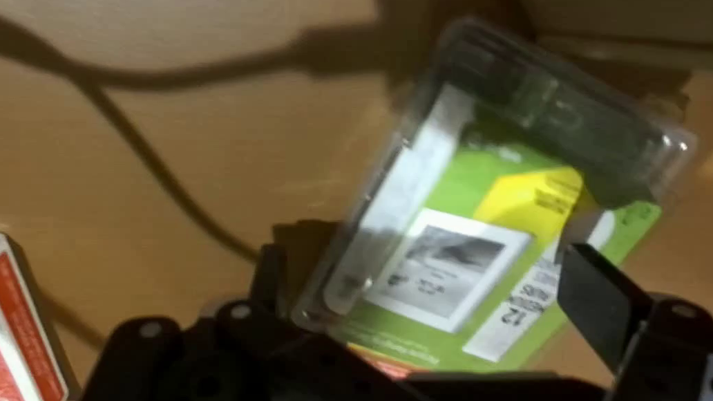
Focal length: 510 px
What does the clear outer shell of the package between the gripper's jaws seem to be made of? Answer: It seems to be made of transparent plastic.
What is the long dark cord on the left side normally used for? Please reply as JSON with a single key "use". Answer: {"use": "carrying electrical power or data between devices"}
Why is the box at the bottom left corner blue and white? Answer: It's actually red and white.
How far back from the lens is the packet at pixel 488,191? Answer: 6.2 in
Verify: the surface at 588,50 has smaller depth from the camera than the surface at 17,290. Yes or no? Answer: yes
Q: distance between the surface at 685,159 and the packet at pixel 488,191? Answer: 2.7 in
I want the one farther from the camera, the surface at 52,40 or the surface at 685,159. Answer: the surface at 685,159
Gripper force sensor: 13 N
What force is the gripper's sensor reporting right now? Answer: 13 N
